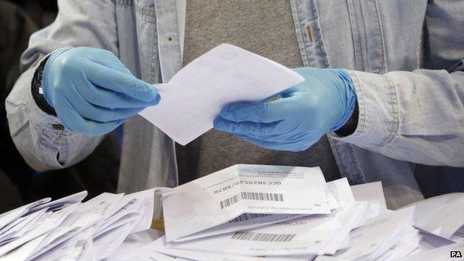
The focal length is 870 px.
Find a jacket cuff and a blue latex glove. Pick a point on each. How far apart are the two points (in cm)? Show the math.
Jacket cuff: pixel (374, 111), depth ≈ 104.3 cm
Blue latex glove: pixel (294, 112), depth ≈ 99.9 cm
Difference in the image plane ≈ 9.9 cm
Depth difference = 104.3 - 99.9 = 4.4 cm
Total distance = sqrt(difference in the image plane^2 + depth difference^2) = sqrt(9.9^2 + 4.4^2) = 10.8 cm
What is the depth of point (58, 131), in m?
1.119
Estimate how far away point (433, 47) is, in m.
1.176
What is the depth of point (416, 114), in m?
1.064
